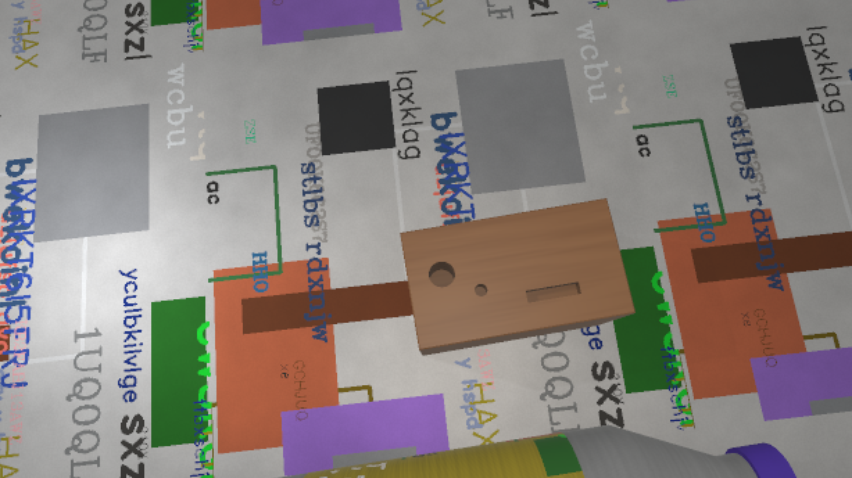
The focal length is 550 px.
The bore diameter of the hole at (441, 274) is 1 cm.
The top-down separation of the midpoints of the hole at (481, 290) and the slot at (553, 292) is 3 cm.
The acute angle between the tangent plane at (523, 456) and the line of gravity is 29 degrees.
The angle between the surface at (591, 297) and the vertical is 90 degrees.
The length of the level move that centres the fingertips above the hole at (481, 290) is 7 cm.
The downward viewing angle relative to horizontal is 76 degrees.
